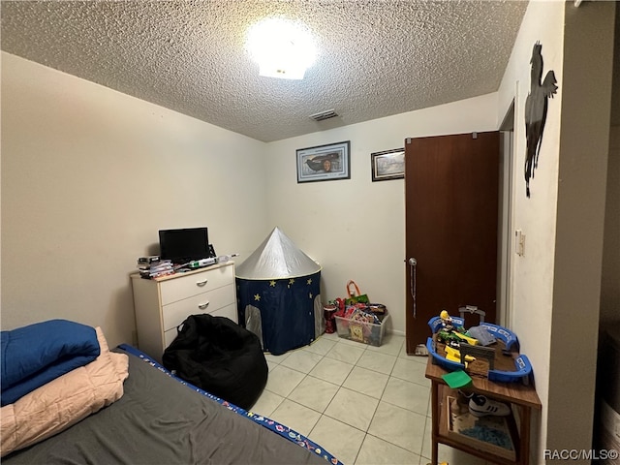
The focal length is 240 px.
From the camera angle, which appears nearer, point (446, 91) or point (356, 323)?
point (446, 91)

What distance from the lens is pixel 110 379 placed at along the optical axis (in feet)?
4.10

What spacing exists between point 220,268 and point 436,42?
229 cm

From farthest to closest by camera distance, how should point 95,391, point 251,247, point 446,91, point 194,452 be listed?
point 251,247, point 446,91, point 95,391, point 194,452

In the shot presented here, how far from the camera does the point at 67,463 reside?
916 mm

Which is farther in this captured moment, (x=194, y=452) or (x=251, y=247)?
(x=251, y=247)

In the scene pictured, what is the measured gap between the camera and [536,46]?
1.03 m

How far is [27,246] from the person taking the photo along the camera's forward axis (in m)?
1.48

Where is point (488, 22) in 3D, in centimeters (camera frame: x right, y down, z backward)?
(95, -112, -130)

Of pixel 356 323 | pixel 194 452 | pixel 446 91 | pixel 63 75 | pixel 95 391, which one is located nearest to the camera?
pixel 194 452

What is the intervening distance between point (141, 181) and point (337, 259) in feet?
6.95

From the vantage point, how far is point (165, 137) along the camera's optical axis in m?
2.20

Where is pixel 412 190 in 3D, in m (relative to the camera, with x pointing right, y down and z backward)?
(0.90, -0.37, -2.14)

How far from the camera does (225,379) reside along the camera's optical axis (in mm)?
1604

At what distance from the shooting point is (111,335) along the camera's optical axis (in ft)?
6.14

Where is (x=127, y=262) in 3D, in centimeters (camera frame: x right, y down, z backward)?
(-146, 24, -195)

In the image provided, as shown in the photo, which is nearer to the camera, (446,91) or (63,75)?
(63,75)

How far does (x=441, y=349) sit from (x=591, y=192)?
865 millimetres

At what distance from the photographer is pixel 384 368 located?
209cm

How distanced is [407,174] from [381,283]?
1.21m

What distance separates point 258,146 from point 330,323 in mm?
2418

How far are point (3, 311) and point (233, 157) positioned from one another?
219cm

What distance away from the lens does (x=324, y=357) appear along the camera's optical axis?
7.50 feet
